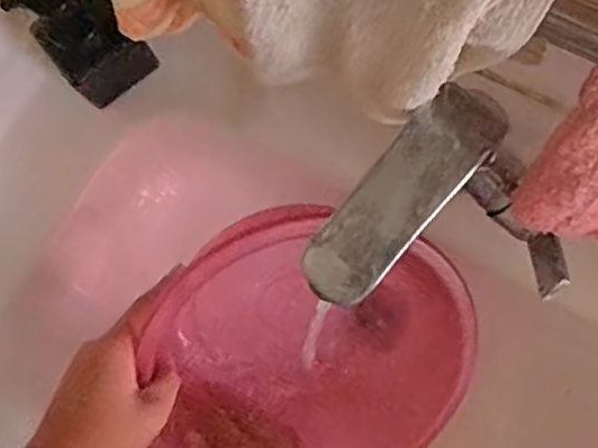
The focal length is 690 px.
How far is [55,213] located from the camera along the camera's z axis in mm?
591

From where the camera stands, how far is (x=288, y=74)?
0.380 meters

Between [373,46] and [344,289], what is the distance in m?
0.117

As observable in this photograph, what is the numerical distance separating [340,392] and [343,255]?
30.9 cm

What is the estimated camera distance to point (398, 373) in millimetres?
628

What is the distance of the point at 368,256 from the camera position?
0.335 meters

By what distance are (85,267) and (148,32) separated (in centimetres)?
24.1

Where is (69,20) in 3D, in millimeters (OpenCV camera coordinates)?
(-166, -147, 492)

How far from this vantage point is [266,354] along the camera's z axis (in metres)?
0.608

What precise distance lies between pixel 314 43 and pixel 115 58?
9.74 inches

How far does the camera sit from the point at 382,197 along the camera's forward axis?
1.104 ft

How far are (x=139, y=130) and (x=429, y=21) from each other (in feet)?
1.229

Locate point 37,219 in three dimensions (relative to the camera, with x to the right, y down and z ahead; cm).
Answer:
(-21.8, -0.6, 59.0)

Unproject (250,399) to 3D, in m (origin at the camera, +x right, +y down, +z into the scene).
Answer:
(-0.040, 0.145, 0.604)

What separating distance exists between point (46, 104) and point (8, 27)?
0.069 m

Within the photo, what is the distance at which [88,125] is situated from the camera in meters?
0.587

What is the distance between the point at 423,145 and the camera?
33.5 cm

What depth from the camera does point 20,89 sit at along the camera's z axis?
0.574m
